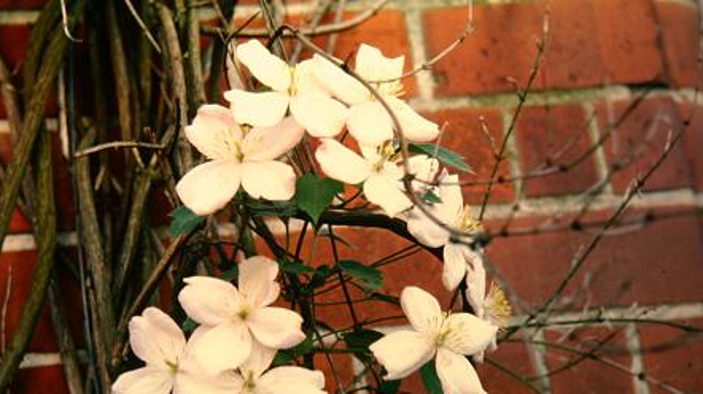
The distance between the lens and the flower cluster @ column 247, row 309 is 75.1 cm.
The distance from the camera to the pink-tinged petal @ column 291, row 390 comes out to 75.3 cm.
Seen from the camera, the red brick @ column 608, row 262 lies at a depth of 100.9 cm.
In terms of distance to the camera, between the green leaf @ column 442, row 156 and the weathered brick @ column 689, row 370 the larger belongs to the weathered brick.
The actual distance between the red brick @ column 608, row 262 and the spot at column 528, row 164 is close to 9.2 cm.
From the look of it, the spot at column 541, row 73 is 103.7 cm from the camera.
